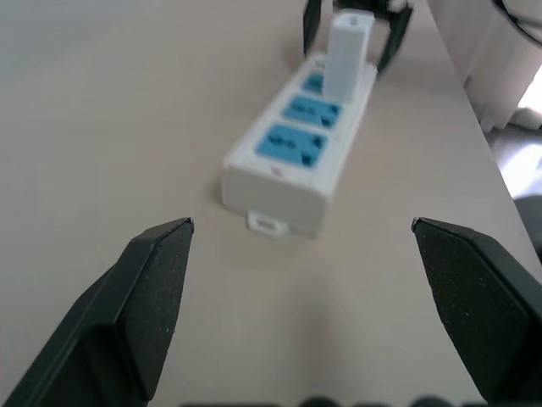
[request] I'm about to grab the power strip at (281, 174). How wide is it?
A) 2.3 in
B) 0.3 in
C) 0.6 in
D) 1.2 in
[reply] A
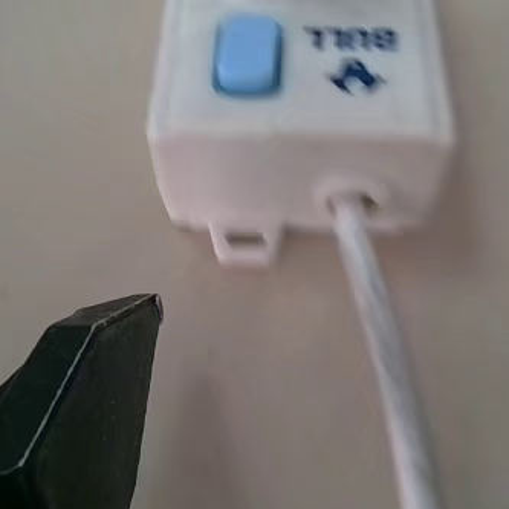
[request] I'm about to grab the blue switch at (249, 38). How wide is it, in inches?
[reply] 0.5 in.
